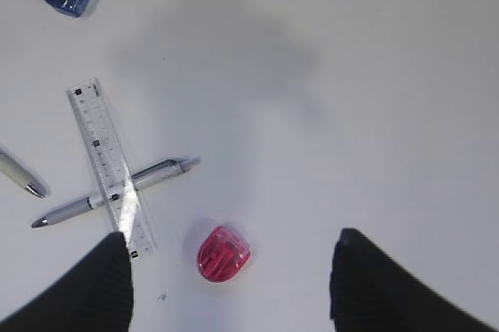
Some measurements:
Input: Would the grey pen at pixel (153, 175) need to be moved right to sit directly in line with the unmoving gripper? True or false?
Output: true
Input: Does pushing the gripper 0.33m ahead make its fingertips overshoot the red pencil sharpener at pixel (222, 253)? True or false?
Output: true
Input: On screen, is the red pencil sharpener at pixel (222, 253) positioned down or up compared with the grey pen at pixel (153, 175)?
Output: down
